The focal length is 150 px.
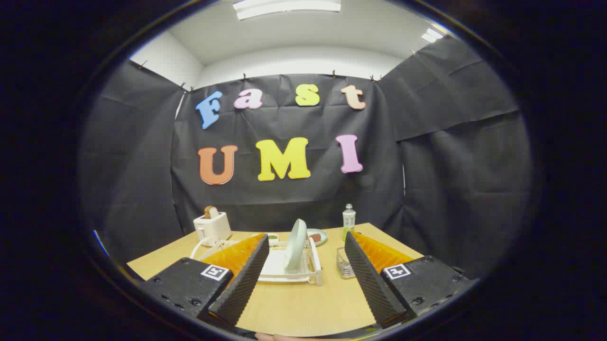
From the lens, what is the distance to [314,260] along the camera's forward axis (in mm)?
365

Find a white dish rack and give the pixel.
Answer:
(280, 272)

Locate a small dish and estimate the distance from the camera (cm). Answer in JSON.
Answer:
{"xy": [318, 236], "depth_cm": 70.7}

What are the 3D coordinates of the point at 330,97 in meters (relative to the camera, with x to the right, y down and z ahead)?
(0.183, -0.704, 1.072)

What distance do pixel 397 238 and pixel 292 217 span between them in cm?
85.7

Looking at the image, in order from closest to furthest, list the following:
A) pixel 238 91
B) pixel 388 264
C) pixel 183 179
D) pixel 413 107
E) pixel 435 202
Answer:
pixel 388 264, pixel 435 202, pixel 413 107, pixel 183 179, pixel 238 91

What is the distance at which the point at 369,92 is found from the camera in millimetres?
1072

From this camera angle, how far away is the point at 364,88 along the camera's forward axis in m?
1.09

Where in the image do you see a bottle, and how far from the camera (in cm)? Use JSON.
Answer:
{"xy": [349, 221], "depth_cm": 63.7}

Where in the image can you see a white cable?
[195,250]

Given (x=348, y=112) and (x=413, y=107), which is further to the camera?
(x=348, y=112)

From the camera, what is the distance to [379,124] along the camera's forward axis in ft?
3.43

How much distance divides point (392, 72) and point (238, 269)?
1535 mm

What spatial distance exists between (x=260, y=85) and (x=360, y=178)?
1183 millimetres

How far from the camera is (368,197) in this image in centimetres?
100.7

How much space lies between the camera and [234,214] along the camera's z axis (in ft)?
3.08

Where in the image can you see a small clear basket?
(344, 267)

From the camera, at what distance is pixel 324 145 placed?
40.56 inches

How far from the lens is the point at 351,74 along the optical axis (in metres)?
1.12

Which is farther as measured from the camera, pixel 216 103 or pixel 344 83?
pixel 344 83

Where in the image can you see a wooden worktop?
(294, 302)

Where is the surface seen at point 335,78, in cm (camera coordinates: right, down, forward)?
(25.1, -99.9, 110.4)

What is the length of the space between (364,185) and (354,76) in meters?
1.15
